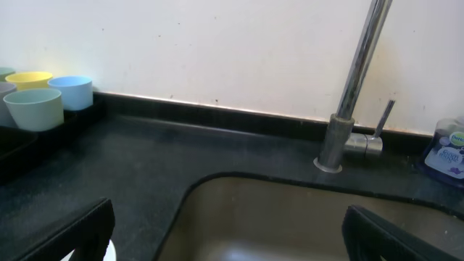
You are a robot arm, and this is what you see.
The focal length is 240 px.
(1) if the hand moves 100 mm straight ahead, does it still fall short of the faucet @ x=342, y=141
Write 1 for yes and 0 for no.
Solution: 1
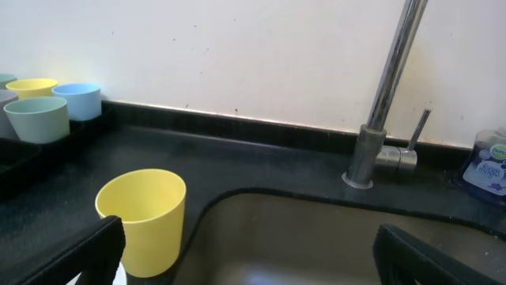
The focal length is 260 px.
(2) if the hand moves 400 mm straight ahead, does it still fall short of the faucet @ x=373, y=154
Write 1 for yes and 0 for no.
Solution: 0
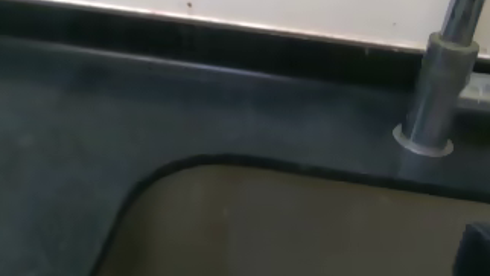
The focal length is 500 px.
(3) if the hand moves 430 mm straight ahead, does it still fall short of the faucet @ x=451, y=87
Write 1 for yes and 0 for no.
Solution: 0
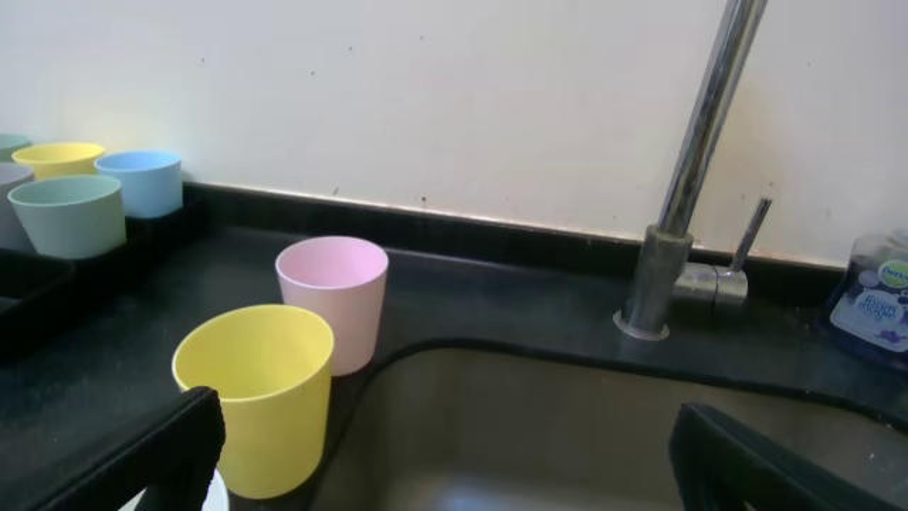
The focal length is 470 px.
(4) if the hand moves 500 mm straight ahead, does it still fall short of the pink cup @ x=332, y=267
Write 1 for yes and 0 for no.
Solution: 0
